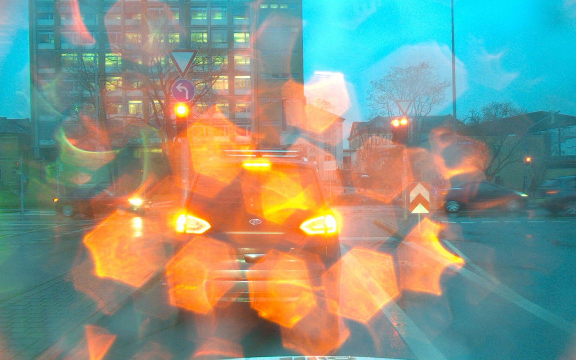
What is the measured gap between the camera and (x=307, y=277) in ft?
15.5

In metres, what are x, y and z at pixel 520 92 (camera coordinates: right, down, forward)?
(5.49, -1.93, 11.65)

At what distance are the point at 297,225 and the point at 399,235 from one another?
27.3 ft

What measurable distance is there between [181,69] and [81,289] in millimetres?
7549

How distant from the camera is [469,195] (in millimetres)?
12175

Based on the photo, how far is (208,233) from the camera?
15.6 ft

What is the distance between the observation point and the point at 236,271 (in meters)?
4.65

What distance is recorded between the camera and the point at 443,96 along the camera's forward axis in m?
15.2

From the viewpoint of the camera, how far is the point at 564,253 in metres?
9.73

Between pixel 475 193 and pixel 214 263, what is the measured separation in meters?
9.24

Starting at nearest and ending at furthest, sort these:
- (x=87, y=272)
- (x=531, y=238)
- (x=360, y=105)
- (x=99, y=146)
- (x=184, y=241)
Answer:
(x=184, y=241) → (x=87, y=272) → (x=531, y=238) → (x=360, y=105) → (x=99, y=146)

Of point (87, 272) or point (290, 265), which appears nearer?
point (290, 265)

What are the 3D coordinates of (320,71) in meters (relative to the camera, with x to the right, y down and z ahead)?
(0.90, -3.25, 15.63)

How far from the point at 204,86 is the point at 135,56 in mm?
1841

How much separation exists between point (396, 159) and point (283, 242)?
8423 millimetres

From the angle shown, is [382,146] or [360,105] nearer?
[382,146]

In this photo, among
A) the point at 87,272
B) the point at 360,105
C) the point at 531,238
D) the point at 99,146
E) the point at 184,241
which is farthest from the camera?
the point at 99,146

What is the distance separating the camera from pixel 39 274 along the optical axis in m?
7.87

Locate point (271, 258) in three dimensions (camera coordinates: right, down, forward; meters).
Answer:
(-0.20, 0.75, 4.66)

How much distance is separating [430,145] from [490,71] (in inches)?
151

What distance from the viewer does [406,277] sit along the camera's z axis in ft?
40.4

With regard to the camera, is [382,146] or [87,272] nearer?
[87,272]

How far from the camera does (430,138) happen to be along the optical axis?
15438 millimetres
